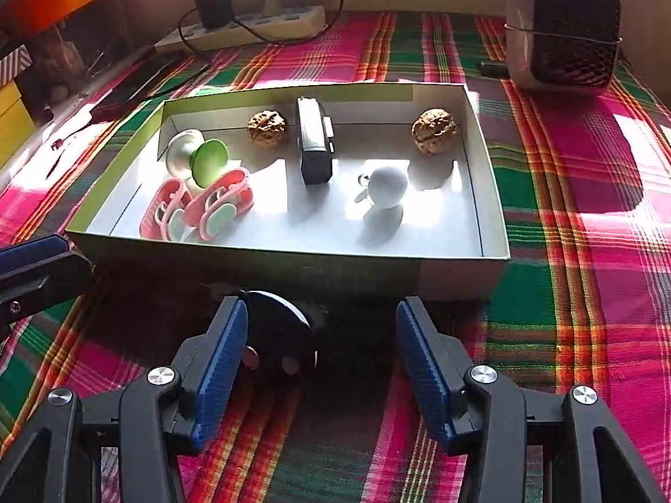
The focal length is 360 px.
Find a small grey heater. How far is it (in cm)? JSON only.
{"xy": [563, 18], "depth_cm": 20.7}
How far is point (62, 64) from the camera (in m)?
0.448
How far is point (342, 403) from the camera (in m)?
0.135
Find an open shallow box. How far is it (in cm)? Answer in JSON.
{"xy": [263, 266], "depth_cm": 15.7}
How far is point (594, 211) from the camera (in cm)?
17.6
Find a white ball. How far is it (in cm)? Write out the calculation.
Position in the image: (388, 185)
Edges: (387, 166), (387, 208)
Span in pixels = 208 − 166 = 42 px
Physical span ≈ 2.3 cm
Depth = focal length × physical span / span in pixels = 360 × 2.3 / 42 = 19.7 cm
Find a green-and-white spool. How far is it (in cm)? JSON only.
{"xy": [199, 161], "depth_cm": 21.7}
